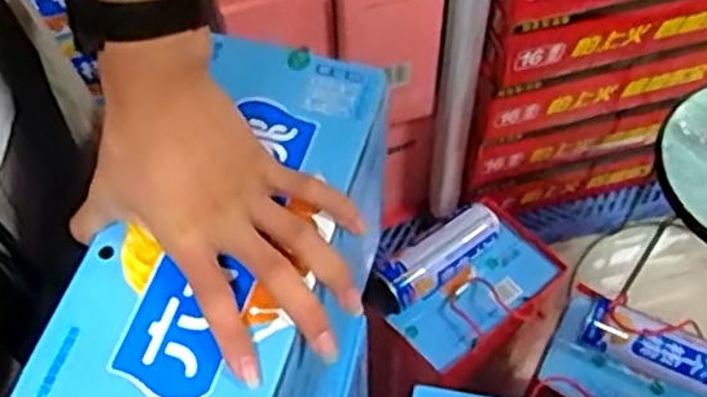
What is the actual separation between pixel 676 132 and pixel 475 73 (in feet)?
0.89

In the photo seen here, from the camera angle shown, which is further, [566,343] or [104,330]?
[566,343]

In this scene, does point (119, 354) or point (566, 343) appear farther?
point (566, 343)

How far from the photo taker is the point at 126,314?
47.8cm

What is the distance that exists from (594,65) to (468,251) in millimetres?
324

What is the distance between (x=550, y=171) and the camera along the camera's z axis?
1.43 m

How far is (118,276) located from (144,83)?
11.9 centimetres

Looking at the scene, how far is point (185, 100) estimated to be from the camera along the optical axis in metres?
0.47

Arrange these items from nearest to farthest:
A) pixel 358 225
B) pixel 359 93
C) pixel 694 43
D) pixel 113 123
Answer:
1. pixel 113 123
2. pixel 358 225
3. pixel 359 93
4. pixel 694 43

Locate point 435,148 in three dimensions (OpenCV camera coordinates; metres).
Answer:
(0.126, -0.077, 1.291)

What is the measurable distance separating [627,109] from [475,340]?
1.579 feet

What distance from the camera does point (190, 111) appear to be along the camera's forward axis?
0.47 meters

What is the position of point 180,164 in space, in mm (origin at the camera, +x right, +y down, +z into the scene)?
(-97, -19, 471)

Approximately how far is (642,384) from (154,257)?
71.0 centimetres

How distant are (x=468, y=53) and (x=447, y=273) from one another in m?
0.29

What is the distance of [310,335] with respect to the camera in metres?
0.47

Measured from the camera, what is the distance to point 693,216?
40.23 inches

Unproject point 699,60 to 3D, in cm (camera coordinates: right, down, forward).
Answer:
(50.7, -20.3, 123.3)

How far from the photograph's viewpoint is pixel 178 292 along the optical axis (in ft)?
1.59

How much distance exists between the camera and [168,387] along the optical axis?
1.488 feet

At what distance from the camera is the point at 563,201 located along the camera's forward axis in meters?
1.46

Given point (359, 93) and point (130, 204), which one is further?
point (359, 93)

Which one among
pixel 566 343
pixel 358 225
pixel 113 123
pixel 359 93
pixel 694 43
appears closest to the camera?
pixel 113 123
